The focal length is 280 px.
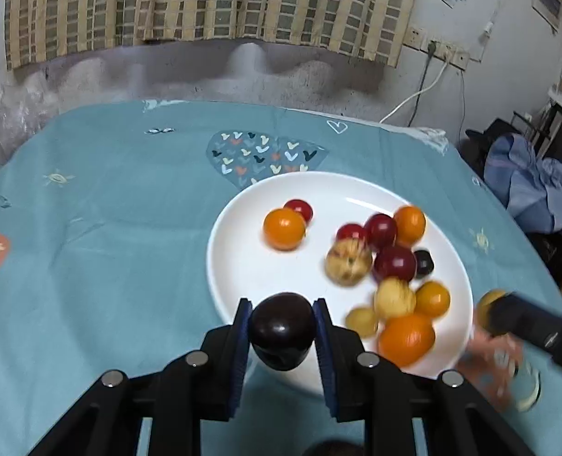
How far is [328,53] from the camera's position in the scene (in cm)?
84.7

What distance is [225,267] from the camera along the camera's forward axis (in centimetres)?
22.5

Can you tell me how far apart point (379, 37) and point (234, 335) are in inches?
37.62

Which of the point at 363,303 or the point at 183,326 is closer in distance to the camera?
the point at 183,326

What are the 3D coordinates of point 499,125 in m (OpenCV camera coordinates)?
(0.886, -0.424, 0.839)

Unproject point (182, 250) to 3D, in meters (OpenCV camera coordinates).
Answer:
(-0.092, 0.021, 0.253)

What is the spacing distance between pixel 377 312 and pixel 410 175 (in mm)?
283

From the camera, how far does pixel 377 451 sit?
0.041 m

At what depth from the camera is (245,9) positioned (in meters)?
0.695

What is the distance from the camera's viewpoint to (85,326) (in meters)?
0.179

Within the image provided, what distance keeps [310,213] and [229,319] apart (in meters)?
0.146

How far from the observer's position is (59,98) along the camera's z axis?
0.767 metres

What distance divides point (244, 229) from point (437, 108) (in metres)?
1.134

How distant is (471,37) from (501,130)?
16.32 inches

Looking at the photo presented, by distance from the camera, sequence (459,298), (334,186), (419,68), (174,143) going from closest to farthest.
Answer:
(459,298), (334,186), (174,143), (419,68)

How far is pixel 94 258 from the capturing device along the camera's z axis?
8.89 inches

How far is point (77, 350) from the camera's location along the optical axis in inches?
6.40

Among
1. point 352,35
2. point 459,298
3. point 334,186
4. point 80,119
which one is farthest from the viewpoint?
point 352,35

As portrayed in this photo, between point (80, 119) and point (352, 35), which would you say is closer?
point (80, 119)

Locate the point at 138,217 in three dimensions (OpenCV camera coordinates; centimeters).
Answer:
(-14.9, -1.1, 27.1)

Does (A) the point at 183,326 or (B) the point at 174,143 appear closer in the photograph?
(A) the point at 183,326

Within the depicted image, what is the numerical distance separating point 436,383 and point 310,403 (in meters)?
0.141

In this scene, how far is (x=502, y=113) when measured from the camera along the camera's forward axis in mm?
985
